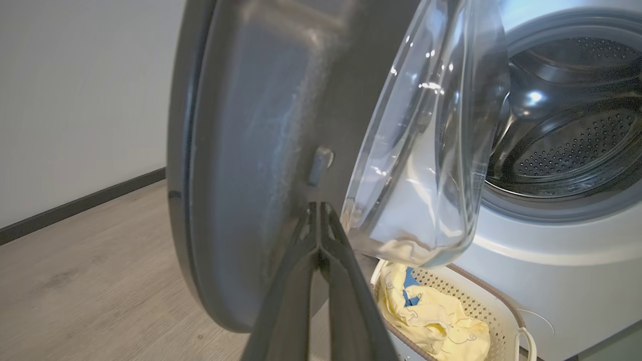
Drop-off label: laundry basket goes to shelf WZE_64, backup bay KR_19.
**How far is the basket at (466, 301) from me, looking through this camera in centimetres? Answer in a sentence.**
The camera sees the basket at (466, 301) at a depth of 55.3 centimetres.

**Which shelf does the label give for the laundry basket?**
Shelf WZE_64

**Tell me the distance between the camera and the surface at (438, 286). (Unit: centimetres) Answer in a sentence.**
Relative to the camera, the surface at (438, 286) sits at a depth of 58.7 centimetres.

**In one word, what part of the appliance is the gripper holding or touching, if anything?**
Door

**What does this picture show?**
It shows a gripper at the open door of a front-loading washing machine, with a basket of laundry below.

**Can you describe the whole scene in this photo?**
A front-loading washing machine stands with its round door open, showing the metal drum inside. Below it is a light-coloured basket with yellow and blue fabric in it. The floor has a wood look, and a plain pale wall with a dark skirting board is in the background.

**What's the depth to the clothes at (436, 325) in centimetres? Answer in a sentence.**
The range from the camera to the clothes at (436, 325) is 45.5 centimetres.

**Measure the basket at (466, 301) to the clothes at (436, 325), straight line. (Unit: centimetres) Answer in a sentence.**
The distance from the basket at (466, 301) to the clothes at (436, 325) is 15.3 centimetres.

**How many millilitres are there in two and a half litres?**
There are 2,500 millilitres in two and a half litres.

